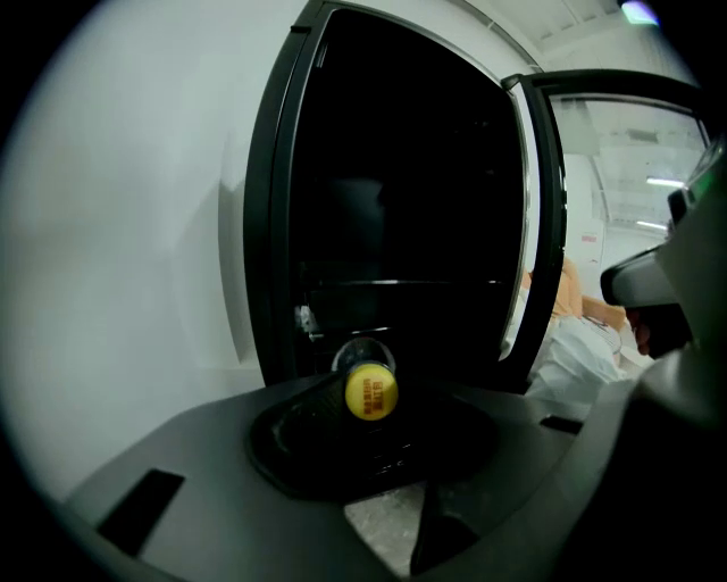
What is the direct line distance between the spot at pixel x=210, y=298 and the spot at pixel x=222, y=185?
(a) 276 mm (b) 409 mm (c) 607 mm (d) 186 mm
a
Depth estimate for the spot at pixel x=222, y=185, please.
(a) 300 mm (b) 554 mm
a
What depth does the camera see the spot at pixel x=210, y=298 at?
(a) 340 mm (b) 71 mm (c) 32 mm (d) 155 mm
a
